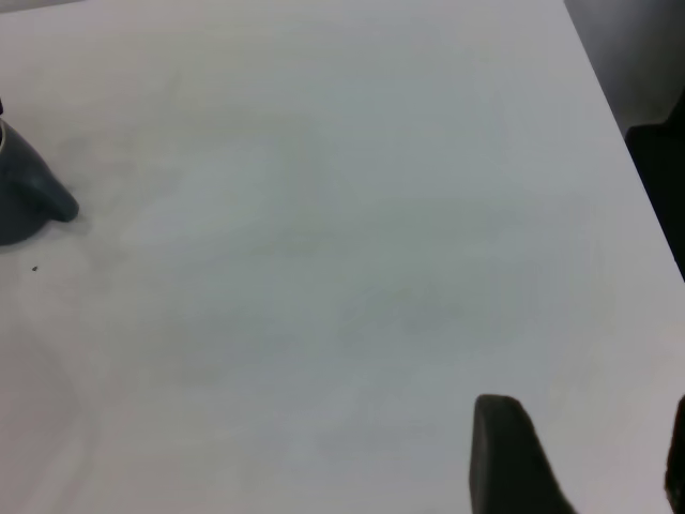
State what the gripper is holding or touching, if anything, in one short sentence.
The gripper isn't holding anything.

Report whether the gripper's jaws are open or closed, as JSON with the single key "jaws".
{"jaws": "open"}

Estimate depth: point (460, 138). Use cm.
It's about 59.7 cm away.

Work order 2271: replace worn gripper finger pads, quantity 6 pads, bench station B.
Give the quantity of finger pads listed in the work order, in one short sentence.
The work order lists 6 pads.

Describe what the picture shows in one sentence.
A mostly bare, pale tabletop is seen from above, with a dark grey object partly in view at the left edge and black gripper fingers at the lower right.

